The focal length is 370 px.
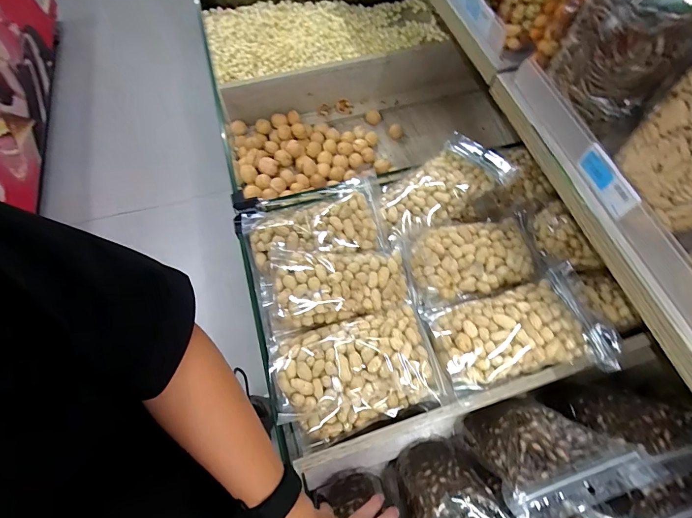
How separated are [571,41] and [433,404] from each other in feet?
1.467

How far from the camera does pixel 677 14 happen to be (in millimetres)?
284

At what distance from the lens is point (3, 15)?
4.458 ft

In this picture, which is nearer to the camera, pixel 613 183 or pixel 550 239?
pixel 613 183

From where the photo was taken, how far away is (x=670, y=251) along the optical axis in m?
0.348

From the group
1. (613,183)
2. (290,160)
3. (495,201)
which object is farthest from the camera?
(290,160)

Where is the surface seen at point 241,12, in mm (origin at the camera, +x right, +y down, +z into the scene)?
(-249, -591, 871)

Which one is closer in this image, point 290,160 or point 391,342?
point 391,342

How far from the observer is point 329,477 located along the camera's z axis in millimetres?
530

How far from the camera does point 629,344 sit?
503 millimetres

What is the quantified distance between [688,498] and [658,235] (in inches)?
11.02

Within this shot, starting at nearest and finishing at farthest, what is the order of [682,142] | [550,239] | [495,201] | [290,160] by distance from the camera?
[682,142] < [550,239] < [495,201] < [290,160]

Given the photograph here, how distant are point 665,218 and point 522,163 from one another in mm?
266

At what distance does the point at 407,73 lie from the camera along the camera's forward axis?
2.712ft

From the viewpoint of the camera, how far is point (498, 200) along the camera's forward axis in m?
0.641

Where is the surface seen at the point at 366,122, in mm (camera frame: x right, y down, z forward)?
(48, -312, 834)

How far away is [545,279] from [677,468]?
23.9 cm

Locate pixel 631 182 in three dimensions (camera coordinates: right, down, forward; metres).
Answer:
(0.284, -0.076, 0.364)

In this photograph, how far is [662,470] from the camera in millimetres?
368

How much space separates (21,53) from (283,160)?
149.0 cm

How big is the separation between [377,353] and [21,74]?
180.3 centimetres

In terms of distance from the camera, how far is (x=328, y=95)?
2.630 ft

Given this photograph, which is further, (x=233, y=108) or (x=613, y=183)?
(x=233, y=108)
